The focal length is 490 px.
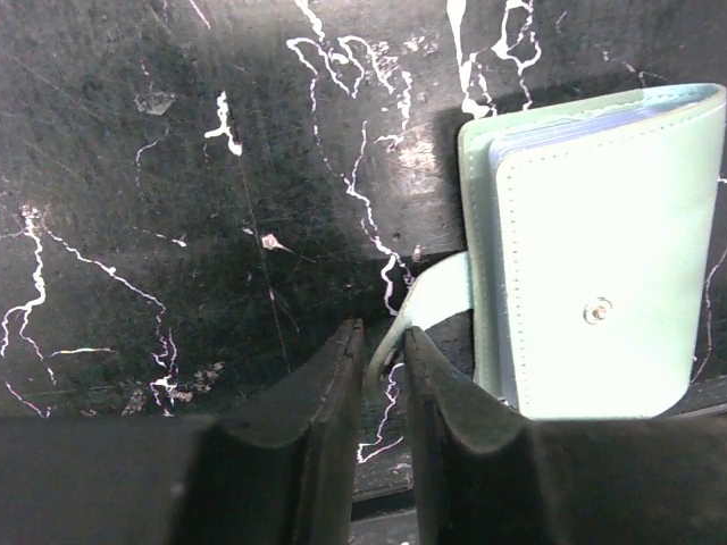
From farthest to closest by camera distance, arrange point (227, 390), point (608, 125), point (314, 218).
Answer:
point (227, 390) > point (314, 218) > point (608, 125)

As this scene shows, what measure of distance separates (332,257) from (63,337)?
84mm

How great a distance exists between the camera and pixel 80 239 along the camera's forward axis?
139 millimetres

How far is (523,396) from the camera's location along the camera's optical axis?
0.150 metres

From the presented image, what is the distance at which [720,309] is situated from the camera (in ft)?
0.609

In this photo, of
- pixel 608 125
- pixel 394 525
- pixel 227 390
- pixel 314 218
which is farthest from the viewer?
pixel 394 525

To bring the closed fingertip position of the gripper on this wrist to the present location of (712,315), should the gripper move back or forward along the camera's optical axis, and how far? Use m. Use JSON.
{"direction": "forward", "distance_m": 0.037}

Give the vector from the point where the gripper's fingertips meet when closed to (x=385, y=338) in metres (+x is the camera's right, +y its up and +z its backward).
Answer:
(0.002, -0.003, -0.011)

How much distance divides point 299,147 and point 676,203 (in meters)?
0.106

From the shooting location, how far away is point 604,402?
15.7 cm

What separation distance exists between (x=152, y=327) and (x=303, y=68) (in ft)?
0.292

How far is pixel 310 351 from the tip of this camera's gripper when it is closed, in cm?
2.9

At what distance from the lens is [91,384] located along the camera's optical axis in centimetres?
15.9

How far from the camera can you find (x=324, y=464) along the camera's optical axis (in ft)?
0.203

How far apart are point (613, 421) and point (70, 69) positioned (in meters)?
0.138

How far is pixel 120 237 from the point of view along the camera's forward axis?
141 mm

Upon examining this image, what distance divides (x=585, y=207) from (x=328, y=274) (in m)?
0.077

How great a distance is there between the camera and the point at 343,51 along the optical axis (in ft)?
0.420

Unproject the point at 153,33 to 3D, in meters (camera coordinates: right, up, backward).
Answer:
(-0.050, 0.058, -0.121)

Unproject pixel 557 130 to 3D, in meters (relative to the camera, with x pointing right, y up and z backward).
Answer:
(0.051, 0.038, -0.128)

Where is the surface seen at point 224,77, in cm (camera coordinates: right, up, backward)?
(-3.5, 5.0, -12.7)

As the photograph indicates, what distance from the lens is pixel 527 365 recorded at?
144mm

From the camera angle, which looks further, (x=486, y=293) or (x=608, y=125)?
(x=486, y=293)

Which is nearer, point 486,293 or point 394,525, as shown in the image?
point 486,293

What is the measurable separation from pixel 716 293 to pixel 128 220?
0.207 metres

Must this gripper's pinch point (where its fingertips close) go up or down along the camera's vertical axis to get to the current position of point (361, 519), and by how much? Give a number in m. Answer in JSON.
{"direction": "down", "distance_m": 0.088}

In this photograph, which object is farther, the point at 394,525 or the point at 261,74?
the point at 394,525
